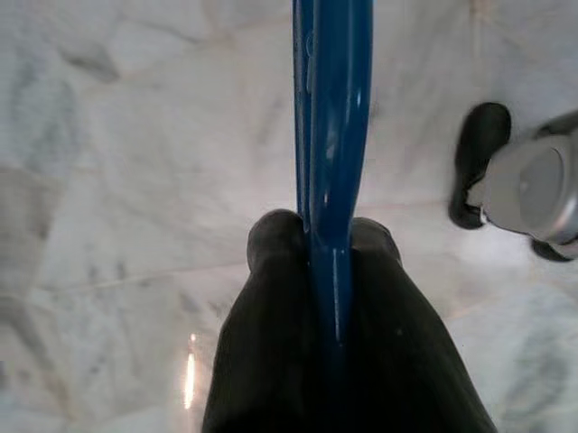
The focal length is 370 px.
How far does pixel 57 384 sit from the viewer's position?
886 mm

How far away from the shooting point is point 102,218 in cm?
75.8

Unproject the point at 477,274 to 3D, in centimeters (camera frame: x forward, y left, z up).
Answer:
(62.1, -31.3, -9.6)

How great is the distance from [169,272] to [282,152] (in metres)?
0.344

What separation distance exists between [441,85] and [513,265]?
1.052 feet

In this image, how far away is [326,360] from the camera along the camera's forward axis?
0.061 m

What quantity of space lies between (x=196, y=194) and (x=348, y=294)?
645mm

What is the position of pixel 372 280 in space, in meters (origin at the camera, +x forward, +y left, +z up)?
(0.065, -0.014, -0.011)

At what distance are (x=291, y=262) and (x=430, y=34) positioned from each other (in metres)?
0.582

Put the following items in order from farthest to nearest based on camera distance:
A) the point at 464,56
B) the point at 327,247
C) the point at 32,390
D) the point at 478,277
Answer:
the point at 32,390 > the point at 478,277 > the point at 464,56 > the point at 327,247

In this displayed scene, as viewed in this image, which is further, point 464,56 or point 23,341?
point 23,341

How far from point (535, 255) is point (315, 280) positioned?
661 mm

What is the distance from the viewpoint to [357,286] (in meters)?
0.066

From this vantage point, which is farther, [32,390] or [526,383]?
[32,390]

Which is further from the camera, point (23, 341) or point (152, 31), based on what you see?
point (23, 341)

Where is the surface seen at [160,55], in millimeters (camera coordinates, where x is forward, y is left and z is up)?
(619, 229, 280)

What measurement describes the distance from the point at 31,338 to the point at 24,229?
26.9 cm

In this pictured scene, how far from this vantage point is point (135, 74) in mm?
639

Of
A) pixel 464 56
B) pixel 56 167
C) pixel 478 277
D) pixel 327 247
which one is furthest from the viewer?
pixel 56 167

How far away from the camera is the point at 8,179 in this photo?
797 mm

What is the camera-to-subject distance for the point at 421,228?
0.616 m

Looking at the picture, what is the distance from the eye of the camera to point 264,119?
24.33 inches

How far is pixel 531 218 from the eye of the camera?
28.8cm
